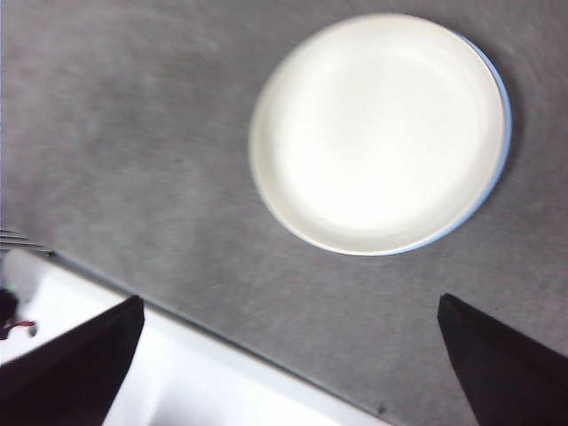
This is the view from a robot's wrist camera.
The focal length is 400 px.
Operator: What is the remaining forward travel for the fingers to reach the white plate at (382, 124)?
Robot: 25.2 cm
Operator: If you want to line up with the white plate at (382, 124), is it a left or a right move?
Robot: Right
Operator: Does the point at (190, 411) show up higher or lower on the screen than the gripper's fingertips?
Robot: Lower
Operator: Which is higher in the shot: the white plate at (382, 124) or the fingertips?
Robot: The white plate at (382, 124)
